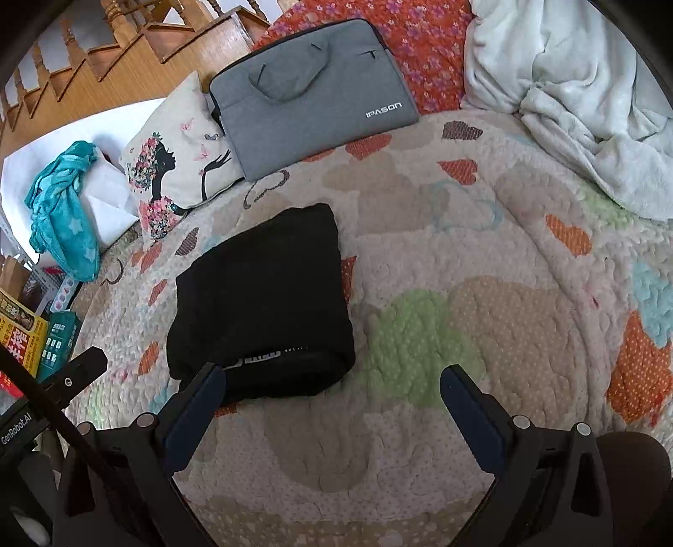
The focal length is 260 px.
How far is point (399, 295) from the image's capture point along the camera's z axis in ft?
0.674

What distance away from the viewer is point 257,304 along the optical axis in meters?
0.193

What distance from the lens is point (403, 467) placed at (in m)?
0.125

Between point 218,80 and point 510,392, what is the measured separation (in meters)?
0.670

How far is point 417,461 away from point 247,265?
20.9 cm

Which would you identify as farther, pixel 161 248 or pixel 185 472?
pixel 161 248

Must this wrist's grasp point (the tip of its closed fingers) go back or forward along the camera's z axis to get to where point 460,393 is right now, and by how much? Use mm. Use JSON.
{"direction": "back", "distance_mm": 45}

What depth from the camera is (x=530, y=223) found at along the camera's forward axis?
196 mm

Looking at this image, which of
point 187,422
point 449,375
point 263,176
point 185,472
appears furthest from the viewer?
point 263,176

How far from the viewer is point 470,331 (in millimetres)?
162

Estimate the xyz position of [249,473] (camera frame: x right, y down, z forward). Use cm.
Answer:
(-6.4, 14.1, 15.4)

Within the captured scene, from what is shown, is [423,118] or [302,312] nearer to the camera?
[302,312]

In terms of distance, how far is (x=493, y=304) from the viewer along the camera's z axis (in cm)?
16.7

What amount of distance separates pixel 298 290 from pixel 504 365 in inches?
6.15

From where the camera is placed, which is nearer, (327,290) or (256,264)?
(327,290)

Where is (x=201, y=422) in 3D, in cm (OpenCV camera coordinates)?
(-4.8, 4.8, 7.6)

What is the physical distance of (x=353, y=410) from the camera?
6.35 inches

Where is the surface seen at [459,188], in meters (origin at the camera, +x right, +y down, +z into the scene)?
(0.149, -0.120, 0.264)

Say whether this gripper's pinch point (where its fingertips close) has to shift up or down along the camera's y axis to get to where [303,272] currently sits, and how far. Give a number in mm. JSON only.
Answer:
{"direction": "up", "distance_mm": 50}

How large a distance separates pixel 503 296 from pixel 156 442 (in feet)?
0.721

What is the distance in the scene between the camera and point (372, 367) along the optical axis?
176mm

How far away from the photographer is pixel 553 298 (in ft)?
0.487

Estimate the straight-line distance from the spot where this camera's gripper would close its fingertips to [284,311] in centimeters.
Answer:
6.4

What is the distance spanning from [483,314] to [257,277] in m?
0.183

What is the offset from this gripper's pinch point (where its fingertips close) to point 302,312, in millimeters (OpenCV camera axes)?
(-22, -21, 45)

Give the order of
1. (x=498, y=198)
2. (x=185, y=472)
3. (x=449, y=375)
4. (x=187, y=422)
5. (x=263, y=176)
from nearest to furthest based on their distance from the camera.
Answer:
1. (x=187, y=422)
2. (x=449, y=375)
3. (x=185, y=472)
4. (x=498, y=198)
5. (x=263, y=176)

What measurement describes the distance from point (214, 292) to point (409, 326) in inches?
6.88
